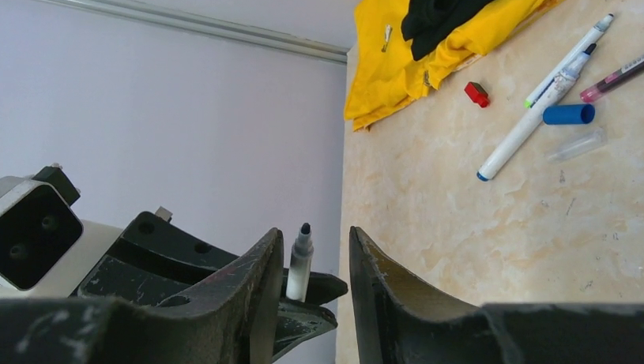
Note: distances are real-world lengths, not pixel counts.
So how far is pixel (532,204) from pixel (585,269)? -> 6.5cm.
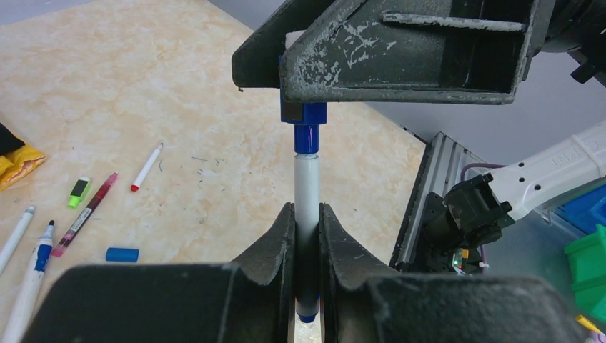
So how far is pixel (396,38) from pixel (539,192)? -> 40.2cm.
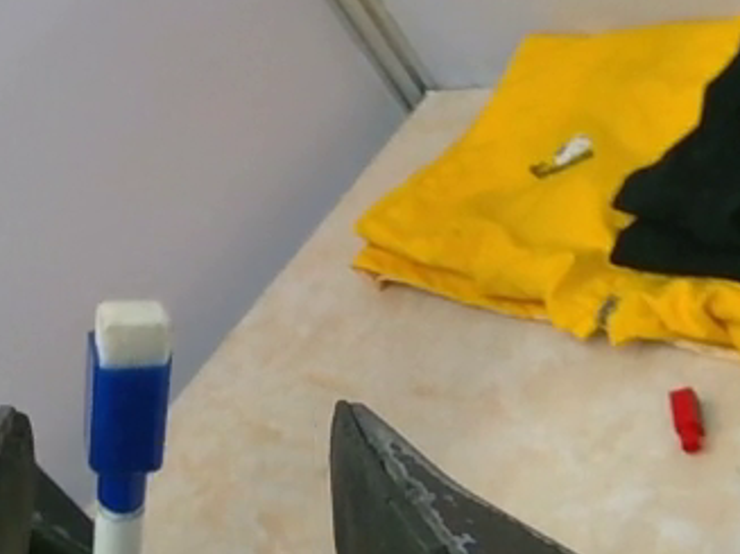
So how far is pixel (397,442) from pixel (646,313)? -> 45.5cm.
